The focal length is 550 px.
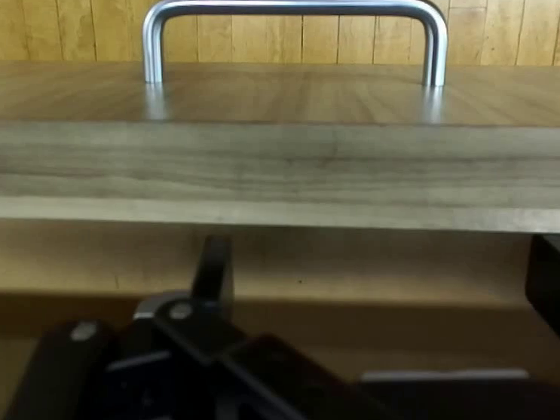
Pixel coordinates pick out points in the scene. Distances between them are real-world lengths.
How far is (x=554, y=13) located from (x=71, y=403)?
0.956m

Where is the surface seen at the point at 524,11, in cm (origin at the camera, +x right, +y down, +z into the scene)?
(38.0, -30.9, 85.8)

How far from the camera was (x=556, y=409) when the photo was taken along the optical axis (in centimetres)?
9.0

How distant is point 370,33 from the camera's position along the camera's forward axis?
878mm

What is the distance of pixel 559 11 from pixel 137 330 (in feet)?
3.060

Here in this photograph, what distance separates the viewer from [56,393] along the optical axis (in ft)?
0.301

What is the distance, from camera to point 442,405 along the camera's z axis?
91 millimetres

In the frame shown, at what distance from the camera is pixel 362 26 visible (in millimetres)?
876

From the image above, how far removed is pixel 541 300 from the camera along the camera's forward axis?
6.08 inches

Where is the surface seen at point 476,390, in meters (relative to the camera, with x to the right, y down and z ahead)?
(0.033, 0.031, 0.095)

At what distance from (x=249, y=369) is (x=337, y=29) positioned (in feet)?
2.806

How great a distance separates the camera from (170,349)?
111 mm

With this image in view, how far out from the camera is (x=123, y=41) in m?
0.898

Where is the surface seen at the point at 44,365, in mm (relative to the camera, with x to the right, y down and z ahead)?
(-42, 28, 99)

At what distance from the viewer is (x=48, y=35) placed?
2.956 feet

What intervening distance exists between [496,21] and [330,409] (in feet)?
2.990
